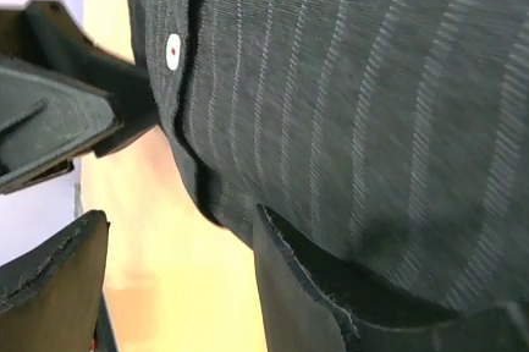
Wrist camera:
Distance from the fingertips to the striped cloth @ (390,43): 8.0 cm.
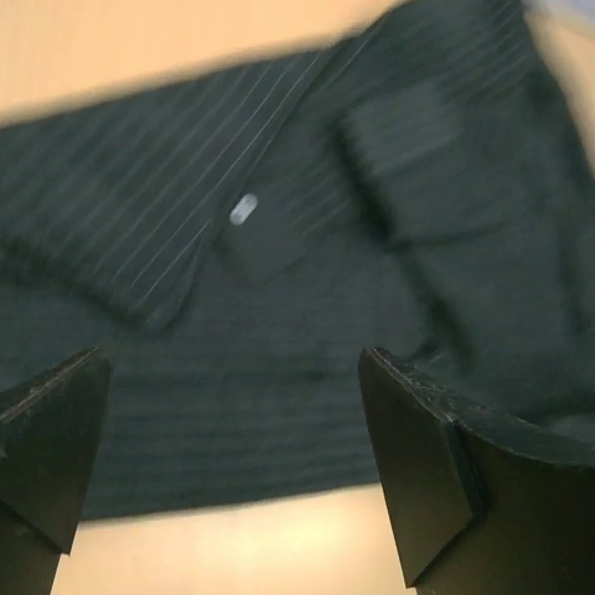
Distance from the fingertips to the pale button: 19.7 cm.
